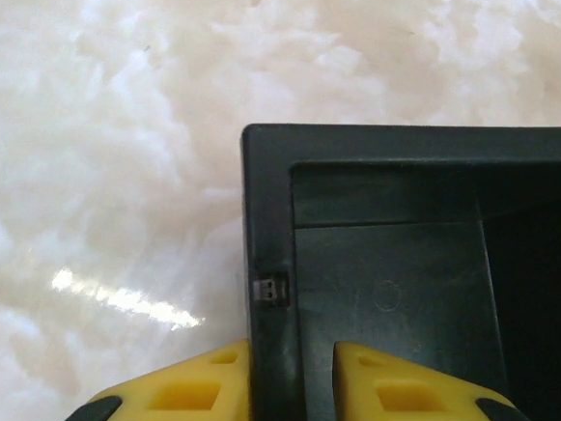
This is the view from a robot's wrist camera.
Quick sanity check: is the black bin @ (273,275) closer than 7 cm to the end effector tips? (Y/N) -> Y.
